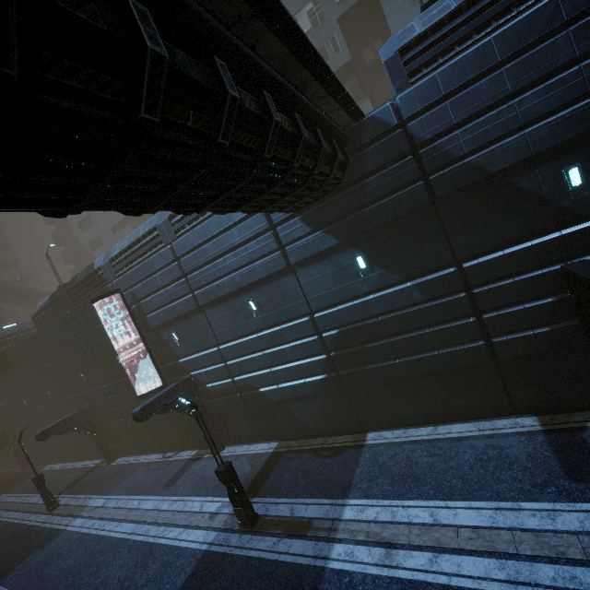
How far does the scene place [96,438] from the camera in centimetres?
2286

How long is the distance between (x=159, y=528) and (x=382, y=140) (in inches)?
722

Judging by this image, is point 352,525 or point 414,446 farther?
point 414,446

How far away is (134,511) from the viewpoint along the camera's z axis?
15195mm

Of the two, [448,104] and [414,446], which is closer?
[448,104]

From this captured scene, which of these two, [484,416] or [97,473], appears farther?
[97,473]

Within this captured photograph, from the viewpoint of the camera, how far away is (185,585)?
9.68 m

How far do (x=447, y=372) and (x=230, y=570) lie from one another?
10.1 metres

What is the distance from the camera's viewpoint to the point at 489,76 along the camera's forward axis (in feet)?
28.2

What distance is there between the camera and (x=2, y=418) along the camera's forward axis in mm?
33344

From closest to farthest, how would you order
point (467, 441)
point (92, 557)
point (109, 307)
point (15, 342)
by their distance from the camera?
1. point (467, 441)
2. point (92, 557)
3. point (109, 307)
4. point (15, 342)

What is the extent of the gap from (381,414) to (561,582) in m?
7.20

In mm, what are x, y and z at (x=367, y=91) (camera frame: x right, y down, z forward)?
(6359, -17862, 25922)

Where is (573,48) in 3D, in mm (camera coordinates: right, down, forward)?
(7330, -6482, 7754)

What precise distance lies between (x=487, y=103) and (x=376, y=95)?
21.2 m

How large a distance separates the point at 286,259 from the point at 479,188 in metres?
7.44

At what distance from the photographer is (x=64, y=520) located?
686 inches

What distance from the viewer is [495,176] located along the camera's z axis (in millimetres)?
9273

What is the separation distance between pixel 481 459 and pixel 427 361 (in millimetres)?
3439

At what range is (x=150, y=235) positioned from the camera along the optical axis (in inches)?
647

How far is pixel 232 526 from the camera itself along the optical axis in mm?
11281

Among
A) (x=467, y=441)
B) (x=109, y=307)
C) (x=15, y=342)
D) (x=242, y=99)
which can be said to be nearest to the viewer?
(x=242, y=99)

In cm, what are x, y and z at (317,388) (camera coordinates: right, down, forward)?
(106, 439, 1384)
